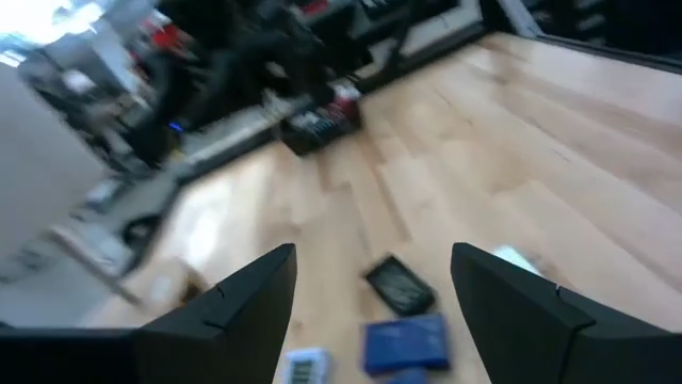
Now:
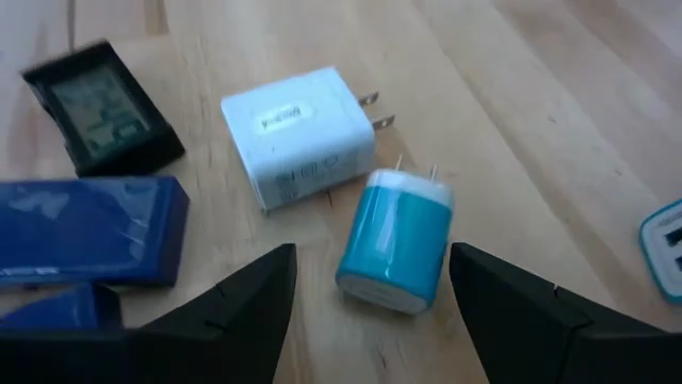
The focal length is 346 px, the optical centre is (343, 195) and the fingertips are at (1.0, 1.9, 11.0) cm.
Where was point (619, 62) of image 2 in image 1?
out of view
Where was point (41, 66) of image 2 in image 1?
[368, 271]
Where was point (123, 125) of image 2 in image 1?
[412, 293]
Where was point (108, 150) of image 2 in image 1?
[410, 305]
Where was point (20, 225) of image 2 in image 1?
[385, 341]
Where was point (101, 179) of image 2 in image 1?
[409, 318]
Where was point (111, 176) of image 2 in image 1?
[411, 316]
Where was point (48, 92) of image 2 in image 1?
[373, 282]
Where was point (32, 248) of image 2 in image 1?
[391, 351]
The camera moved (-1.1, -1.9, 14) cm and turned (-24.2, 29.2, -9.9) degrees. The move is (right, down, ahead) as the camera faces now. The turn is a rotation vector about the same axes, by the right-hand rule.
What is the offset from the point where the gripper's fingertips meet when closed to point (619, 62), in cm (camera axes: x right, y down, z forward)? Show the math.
Same point in image 1: out of view, so can't triangulate
Estimated depth ≈ 17.7 cm
Right of the camera ≈ 14.3 cm
Down from the camera ≈ -6.9 cm
Offset = (right, down, depth) - fingertips = (14.3, -6.9, 17.7) - (1.0, 1.9, 11.0) = (13.3, -8.8, 6.7) cm
Is that point where the fingertips would close? no
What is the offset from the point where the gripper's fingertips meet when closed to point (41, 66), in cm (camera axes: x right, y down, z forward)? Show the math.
Same point in image 1: (368, 271)
Lens distortion: small
With the camera's turn undone = (368, 271) rotated by (24.2, -29.2, 9.9) degrees = (178, 106)
Disparity in x = 178 - 41 = 137 px
Pixels from centre = 178 - 343 = -165 px
Depth = (focal length · move right - pixels from centre · move ahead) / disparity = (346 · (-1.1) - (-165) · 14) / 137 = (-380.6 - (-2310)) / 137 = 1929.4 / 137 = 14.1 cm
Right of the camera ≈ -12.5 cm
Down from the camera ≈ -5.3 cm
Offset = (right, down, depth) - fingertips = (-12.5, -5.3, 14.1) - (1.0, 1.9, 11.0) = (-13.5, -7.2, 3.1) cm
Is that point where the fingertips would close? no
